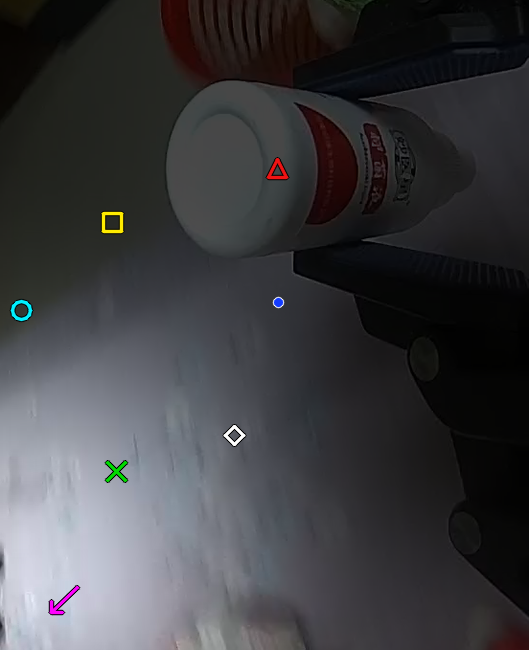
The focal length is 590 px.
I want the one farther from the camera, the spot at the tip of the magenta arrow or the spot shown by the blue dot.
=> The spot at the tip of the magenta arrow
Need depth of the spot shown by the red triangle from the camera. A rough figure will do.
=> 89 millimetres
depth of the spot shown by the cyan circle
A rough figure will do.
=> 2049 millimetres
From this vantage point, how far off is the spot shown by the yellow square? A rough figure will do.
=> 1719 millimetres
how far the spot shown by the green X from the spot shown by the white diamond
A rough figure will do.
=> 110 millimetres
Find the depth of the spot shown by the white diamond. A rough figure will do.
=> 315 millimetres
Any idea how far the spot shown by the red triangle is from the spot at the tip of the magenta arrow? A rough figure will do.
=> 459 millimetres
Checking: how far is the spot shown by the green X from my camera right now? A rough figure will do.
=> 379 millimetres
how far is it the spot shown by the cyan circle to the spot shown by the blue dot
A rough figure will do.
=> 1966 millimetres
